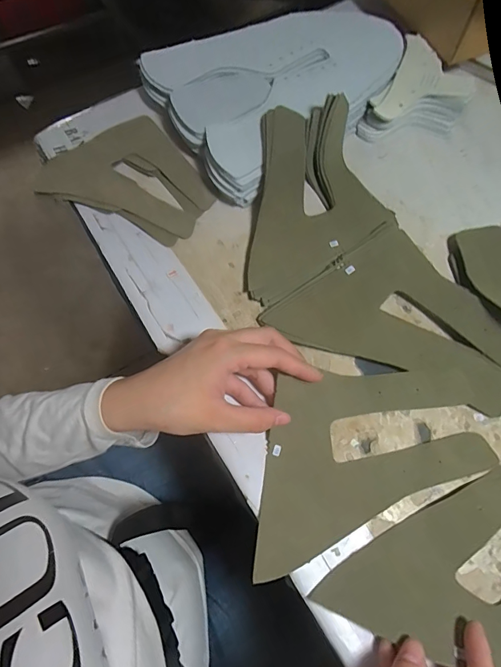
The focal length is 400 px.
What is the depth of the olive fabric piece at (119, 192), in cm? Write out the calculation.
Endpoints: (41, 166), (194, 227)
Physical size ≈ 16.8 cm
Size in pixels = √((194 − 41)² + (227 − 166)²) = 165 px
Distance = focal length × physical size / size in pixels = 400 × 16.8 / 165 = 40.7 cm
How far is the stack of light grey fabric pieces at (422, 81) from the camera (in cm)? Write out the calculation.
Endpoints: (420, 36), (362, 140)
Physical size ≈ 12.7 cm
Size in pixels = √((420 − 362)² + (140 − 36)²) = 119 px
Distance = focal length × physical size / size in pixels = 400 × 12.7 / 119 = 42.7 cm
